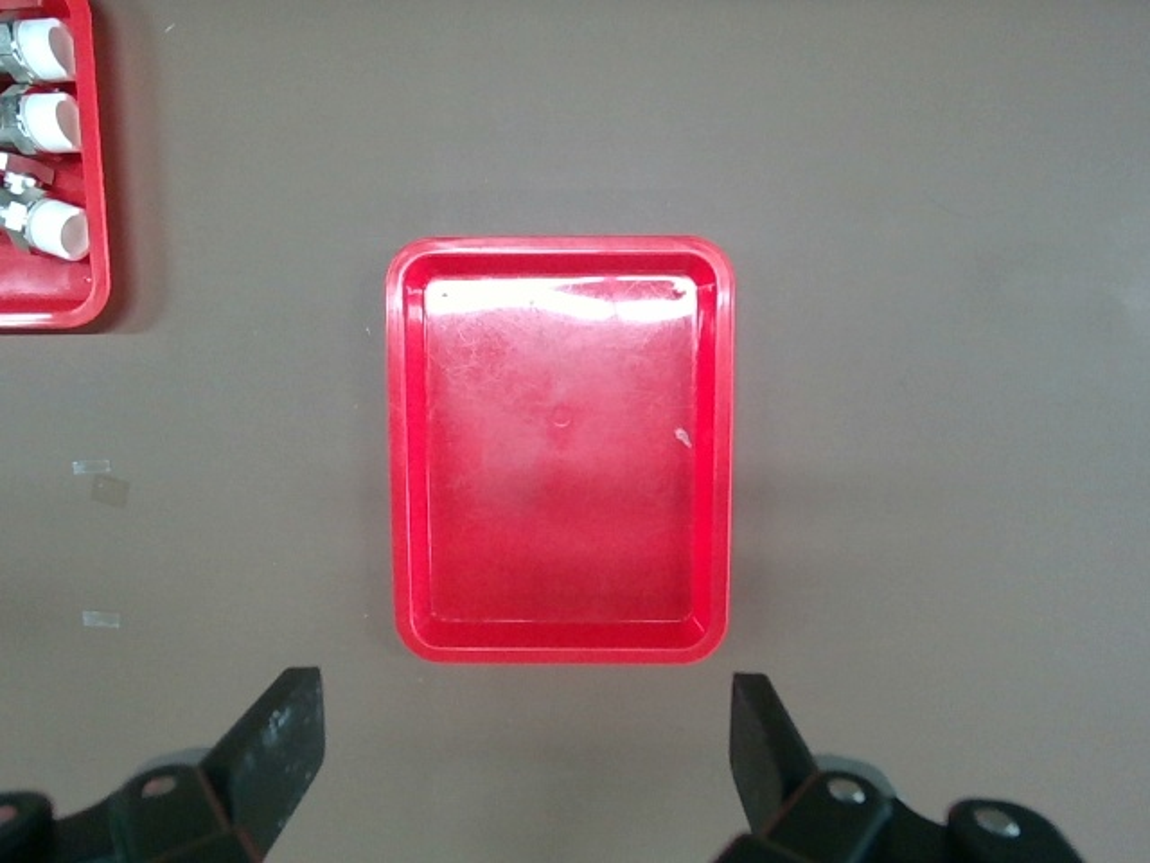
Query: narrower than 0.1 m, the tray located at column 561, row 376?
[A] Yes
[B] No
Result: B
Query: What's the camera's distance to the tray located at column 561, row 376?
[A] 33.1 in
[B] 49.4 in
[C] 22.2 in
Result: C
